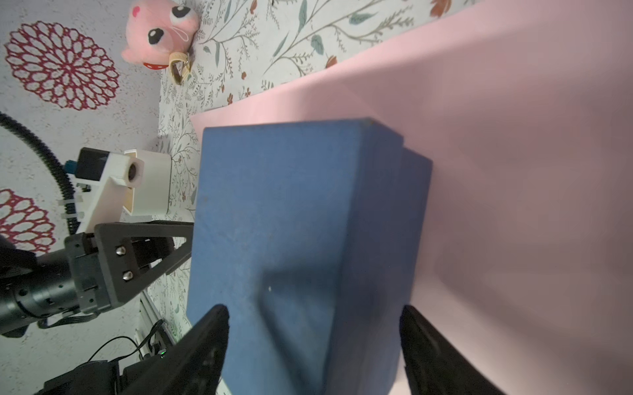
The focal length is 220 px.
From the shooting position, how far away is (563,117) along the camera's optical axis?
0.090m

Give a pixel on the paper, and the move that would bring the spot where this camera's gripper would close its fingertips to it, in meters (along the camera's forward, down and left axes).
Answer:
(513, 137), offset (0.005, -0.074, -0.091)

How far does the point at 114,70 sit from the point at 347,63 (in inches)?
27.17

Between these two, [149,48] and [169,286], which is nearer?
[149,48]

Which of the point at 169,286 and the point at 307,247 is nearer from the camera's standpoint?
the point at 307,247

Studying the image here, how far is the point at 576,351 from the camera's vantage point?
85mm

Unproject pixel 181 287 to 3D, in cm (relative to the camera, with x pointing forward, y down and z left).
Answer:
(39.3, 16.0, 23.8)

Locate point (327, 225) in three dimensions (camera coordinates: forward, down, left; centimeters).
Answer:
(7.3, 1.0, -0.4)

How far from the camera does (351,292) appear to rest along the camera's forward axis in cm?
7.3

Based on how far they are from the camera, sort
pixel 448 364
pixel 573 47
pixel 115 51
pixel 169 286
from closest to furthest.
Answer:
pixel 448 364, pixel 573 47, pixel 169 286, pixel 115 51

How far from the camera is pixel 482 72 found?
4.28 inches

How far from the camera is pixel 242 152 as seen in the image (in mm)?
112

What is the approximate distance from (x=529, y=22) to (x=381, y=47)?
73 mm

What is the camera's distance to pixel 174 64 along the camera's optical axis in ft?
1.347

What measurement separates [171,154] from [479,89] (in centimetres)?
53.0

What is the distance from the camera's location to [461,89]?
0.375ft

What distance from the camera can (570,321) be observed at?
8.6 cm

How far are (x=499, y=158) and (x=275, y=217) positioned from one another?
0.106 metres
